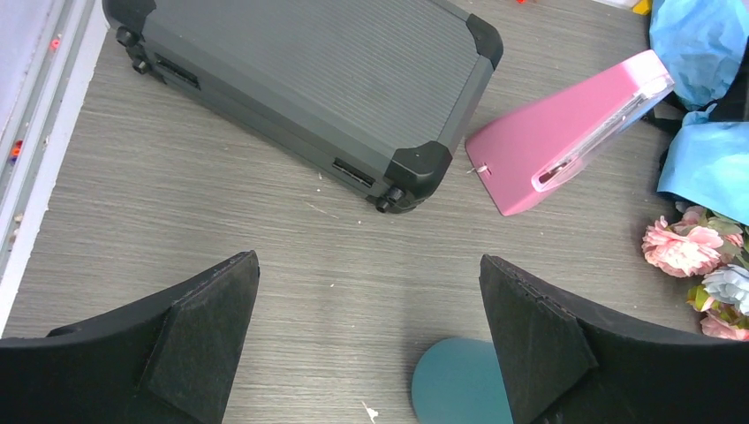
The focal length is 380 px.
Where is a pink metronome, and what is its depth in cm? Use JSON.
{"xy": [534, 147], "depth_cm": 38.1}
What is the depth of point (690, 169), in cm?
49.1
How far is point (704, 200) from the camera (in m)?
0.47
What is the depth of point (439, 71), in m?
0.36
